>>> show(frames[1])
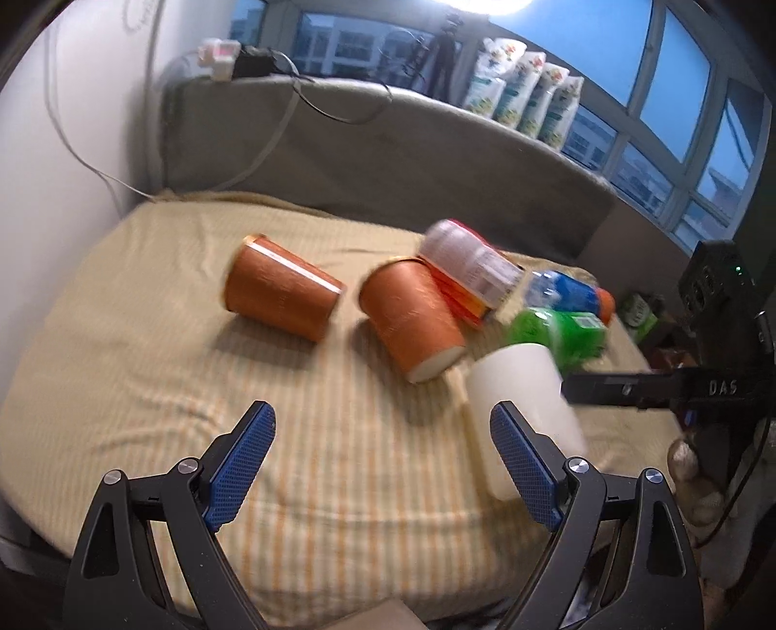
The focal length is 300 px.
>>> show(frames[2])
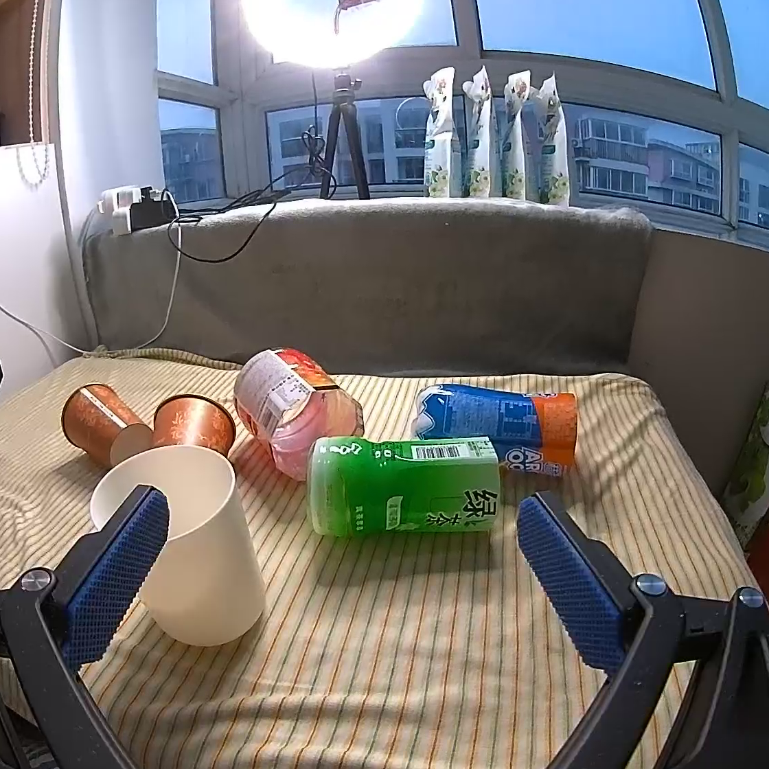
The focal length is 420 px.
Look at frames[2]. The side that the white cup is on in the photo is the left.
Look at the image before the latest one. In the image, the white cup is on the right.
